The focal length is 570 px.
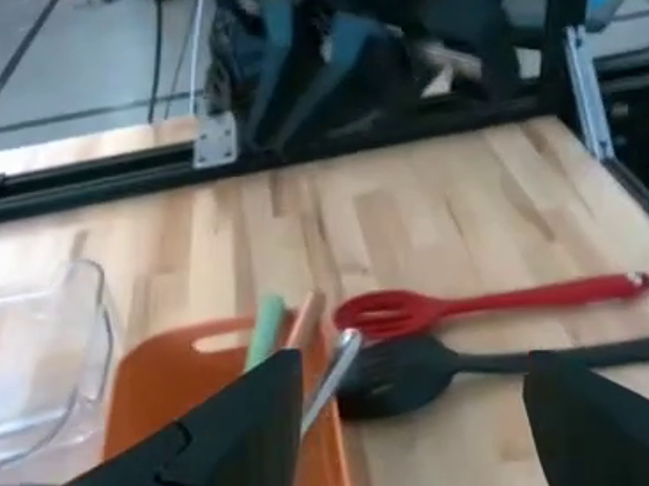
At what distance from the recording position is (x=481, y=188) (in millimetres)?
612

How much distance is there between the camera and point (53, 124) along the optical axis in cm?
293.6

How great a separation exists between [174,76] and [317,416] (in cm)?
309.1

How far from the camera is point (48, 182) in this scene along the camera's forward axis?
0.730m

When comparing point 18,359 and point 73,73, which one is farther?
point 73,73

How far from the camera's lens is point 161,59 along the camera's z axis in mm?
3386

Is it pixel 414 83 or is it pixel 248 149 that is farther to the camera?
pixel 248 149

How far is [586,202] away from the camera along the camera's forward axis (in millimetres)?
570

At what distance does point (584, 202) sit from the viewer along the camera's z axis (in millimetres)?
570

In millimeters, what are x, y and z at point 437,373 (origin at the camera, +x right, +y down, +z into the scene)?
(82, 95, 407)

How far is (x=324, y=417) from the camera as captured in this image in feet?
1.249

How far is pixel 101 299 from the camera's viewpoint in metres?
0.565

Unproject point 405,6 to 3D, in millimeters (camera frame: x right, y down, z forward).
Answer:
(42, -120, 295)

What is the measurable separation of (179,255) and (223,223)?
2.38 inches

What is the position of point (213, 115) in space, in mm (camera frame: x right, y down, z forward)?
(-142, -163, 760)

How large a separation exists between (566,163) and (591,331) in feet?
0.802

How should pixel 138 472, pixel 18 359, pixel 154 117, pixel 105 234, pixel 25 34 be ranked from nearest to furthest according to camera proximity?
pixel 138 472 < pixel 18 359 < pixel 105 234 < pixel 154 117 < pixel 25 34

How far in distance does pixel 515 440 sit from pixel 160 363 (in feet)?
0.840

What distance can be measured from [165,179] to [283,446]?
0.642 metres

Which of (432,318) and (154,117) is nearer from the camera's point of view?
(432,318)

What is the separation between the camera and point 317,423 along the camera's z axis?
15.01 inches

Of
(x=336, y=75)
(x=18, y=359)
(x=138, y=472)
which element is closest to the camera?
(x=138, y=472)

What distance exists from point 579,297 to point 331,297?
0.214 meters
